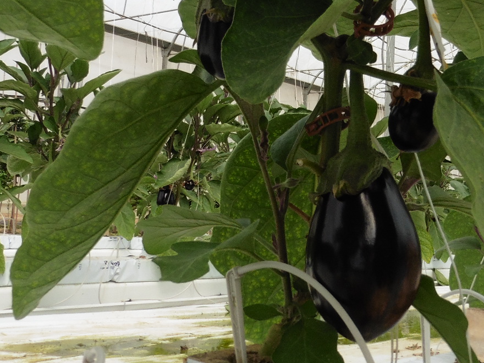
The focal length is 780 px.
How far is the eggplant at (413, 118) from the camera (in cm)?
69.0
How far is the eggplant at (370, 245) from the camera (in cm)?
61.5
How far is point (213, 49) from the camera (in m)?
0.592
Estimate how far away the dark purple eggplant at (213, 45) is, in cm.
61.0
